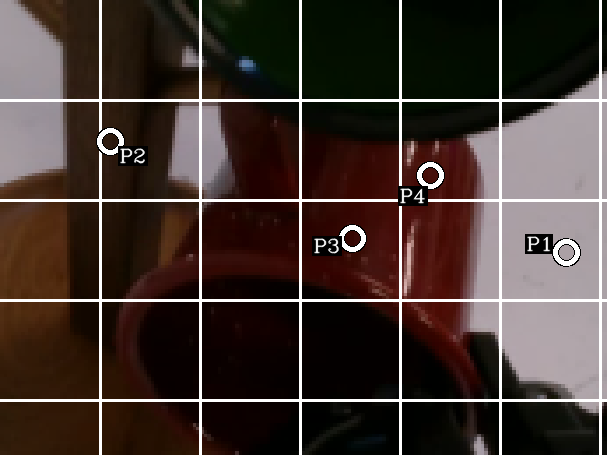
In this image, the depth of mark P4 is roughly 18 centimeters.
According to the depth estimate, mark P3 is 15 centimeters from the camera.
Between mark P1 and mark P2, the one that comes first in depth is mark P2.
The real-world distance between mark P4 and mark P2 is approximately 8 centimeters.
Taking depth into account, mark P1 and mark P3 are 26 centimeters apart.
